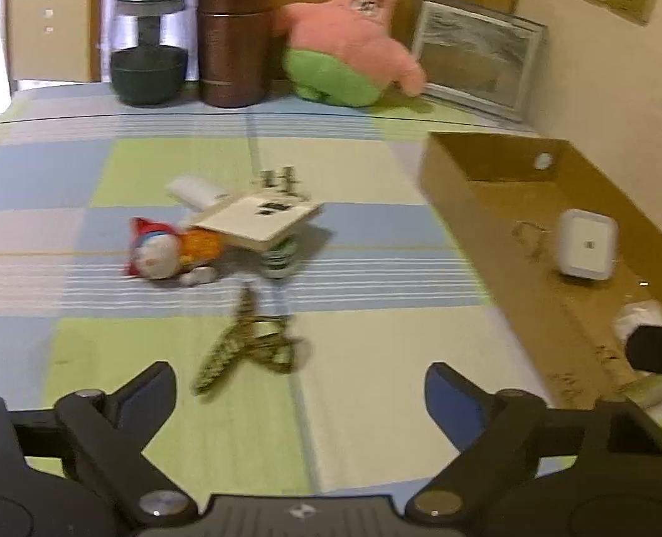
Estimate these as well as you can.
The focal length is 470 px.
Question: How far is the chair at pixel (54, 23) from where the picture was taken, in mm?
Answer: 1024 mm.

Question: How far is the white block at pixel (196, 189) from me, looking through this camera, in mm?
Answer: 449 mm.

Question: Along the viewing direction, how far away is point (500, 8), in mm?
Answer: 710 mm.

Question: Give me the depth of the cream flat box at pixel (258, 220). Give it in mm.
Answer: 395 mm.

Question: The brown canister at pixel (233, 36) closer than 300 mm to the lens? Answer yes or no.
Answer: No.

